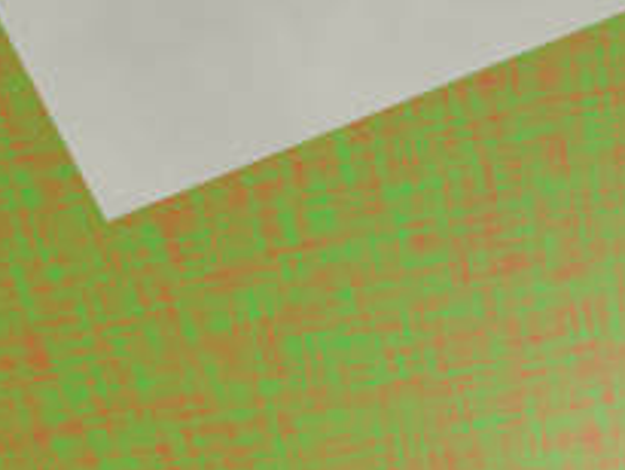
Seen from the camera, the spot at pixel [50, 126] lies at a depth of 47 cm.
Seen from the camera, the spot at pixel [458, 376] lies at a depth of 52 cm.
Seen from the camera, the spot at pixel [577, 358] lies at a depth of 52 cm.
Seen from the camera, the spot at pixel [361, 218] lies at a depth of 49 cm.
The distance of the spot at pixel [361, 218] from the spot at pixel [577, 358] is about 10 cm.
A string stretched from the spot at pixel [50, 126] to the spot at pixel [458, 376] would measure 17 cm.
